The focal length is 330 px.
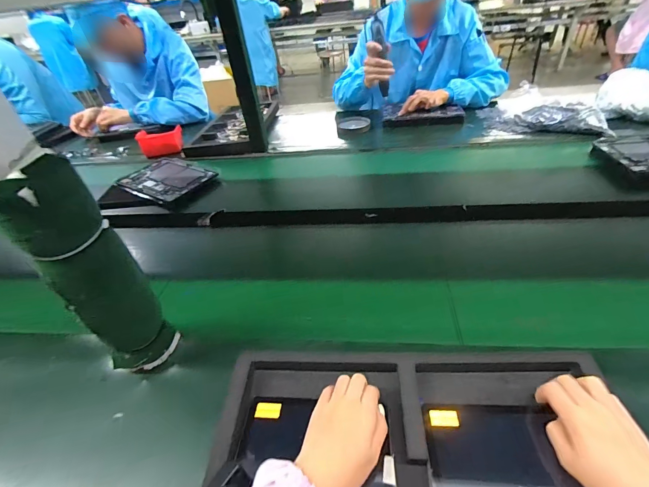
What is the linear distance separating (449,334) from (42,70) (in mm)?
1726

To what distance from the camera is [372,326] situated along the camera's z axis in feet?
1.66

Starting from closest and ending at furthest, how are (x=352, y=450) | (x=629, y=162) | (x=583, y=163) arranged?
(x=352, y=450), (x=629, y=162), (x=583, y=163)

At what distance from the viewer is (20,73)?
3.862ft

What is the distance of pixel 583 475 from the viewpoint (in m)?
0.29

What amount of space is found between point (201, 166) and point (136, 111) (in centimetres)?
45.0

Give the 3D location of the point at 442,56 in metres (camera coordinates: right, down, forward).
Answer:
(0.399, -0.629, 1.098)

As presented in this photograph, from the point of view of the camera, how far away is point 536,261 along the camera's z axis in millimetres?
571

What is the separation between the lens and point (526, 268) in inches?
22.71

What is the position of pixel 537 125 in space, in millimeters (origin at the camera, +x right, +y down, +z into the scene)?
(594, -329, 909)

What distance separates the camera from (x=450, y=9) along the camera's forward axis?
1.04m

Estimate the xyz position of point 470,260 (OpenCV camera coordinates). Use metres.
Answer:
(0.273, 0.032, 0.608)

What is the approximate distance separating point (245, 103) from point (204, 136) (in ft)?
0.77

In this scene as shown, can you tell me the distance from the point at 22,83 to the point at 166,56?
0.53 meters

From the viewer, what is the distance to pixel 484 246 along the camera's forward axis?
0.60m

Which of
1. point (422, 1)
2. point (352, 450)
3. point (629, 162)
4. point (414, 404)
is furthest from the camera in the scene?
point (422, 1)

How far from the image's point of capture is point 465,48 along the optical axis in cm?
107.0

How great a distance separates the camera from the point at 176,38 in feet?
3.99

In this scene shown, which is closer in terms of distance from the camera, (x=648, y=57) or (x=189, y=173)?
(x=189, y=173)

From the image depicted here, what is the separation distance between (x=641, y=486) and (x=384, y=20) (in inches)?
48.05

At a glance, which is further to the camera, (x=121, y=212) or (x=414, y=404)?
(x=121, y=212)

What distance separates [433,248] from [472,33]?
837mm

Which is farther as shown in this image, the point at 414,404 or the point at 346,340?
the point at 346,340
